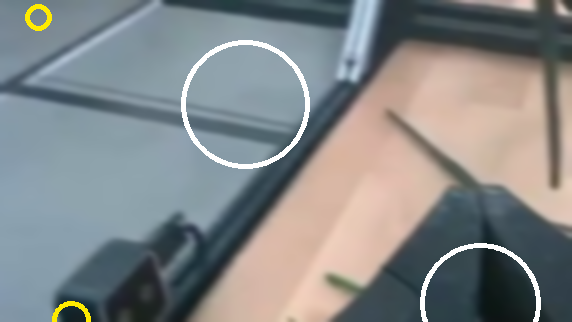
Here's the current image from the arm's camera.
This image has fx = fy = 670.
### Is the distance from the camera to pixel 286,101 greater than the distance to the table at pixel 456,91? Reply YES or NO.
YES

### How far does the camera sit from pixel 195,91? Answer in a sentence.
The range from the camera to pixel 195,91 is 7.5 feet.

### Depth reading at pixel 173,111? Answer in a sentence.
In this image, the depth of pixel 173,111 is roughly 7.2 feet.

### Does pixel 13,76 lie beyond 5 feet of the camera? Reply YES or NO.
YES

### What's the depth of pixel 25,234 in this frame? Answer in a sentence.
Measured from the camera, pixel 25,234 is 5.7 feet away.

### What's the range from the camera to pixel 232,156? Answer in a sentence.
The depth of pixel 232,156 is 6.4 feet.

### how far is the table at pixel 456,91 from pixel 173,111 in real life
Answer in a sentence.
As the crow flies, pixel 173,111 to the table at pixel 456,91 is 5.5 feet.

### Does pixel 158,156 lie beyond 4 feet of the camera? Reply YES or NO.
YES

